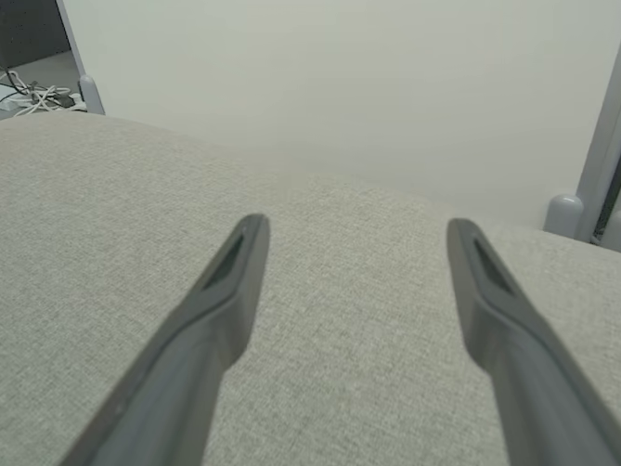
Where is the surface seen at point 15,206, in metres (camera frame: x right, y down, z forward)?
(-0.206, -0.019, 0.338)

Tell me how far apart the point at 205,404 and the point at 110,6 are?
3.107ft

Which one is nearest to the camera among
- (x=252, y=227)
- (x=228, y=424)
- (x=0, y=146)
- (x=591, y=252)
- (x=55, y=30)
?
(x=252, y=227)

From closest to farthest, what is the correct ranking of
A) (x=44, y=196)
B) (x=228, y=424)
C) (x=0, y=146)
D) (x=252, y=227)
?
(x=252, y=227) < (x=228, y=424) < (x=44, y=196) < (x=0, y=146)

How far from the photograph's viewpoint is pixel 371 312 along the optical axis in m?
0.230

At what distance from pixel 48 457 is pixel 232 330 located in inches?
5.70

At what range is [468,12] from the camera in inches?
19.09

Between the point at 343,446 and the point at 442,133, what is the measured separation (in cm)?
49.0

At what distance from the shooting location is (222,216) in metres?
0.313

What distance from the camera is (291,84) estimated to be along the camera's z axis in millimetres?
692

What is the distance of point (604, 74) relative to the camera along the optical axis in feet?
1.432

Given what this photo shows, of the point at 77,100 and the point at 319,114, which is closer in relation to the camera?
the point at 319,114

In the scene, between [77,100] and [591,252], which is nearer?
[591,252]

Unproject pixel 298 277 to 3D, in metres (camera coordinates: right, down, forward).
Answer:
(-0.006, 0.024, 0.255)

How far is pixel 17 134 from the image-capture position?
0.473 metres

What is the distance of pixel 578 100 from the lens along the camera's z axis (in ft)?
1.524

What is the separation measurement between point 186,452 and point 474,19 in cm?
54.0

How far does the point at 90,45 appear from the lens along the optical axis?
937 millimetres

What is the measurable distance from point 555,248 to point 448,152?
0.337 m

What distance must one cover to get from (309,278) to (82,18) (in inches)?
35.81

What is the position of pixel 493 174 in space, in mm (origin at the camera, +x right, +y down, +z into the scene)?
(241, -77, 572)

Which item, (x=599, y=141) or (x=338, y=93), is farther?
(x=338, y=93)

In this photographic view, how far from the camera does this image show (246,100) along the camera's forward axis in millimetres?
765
